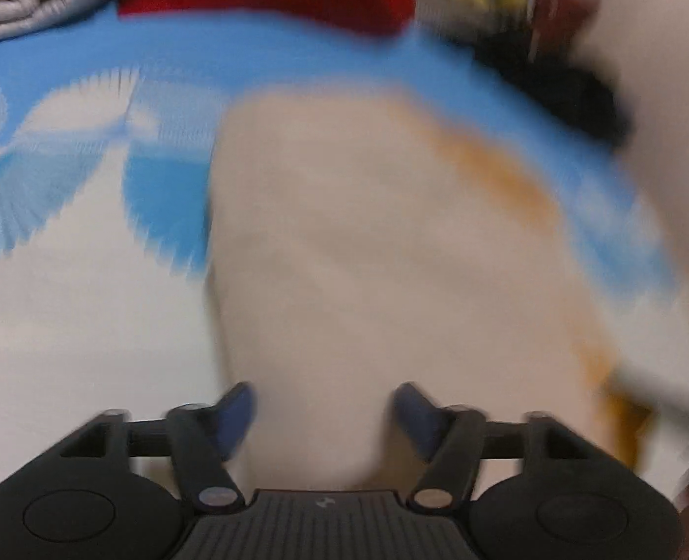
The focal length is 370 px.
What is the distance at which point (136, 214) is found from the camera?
0.275 meters

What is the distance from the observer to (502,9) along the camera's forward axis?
100.2 centimetres

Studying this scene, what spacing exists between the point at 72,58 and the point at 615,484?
0.660 metres

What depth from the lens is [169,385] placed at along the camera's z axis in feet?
0.713

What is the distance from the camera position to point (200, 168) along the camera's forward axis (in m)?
0.326

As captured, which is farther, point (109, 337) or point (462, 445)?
point (109, 337)

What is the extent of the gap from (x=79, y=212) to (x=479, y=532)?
1.117 ft

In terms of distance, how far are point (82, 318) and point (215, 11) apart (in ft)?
1.982

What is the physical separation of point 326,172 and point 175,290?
5.70 inches

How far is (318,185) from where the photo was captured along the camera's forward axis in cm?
19.6

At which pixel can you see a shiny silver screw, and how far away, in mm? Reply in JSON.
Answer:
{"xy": [213, 497], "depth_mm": 56}

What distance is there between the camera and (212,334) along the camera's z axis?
0.246m

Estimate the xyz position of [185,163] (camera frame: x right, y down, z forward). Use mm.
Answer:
(-155, -116, 323)

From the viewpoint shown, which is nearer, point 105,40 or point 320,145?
point 320,145

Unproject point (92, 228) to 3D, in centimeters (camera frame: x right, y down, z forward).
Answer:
(-20.9, -4.6, 25.1)

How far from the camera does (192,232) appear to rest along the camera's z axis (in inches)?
11.29

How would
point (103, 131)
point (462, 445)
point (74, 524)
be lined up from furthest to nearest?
point (103, 131) → point (462, 445) → point (74, 524)

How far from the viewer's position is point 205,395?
8.76 inches
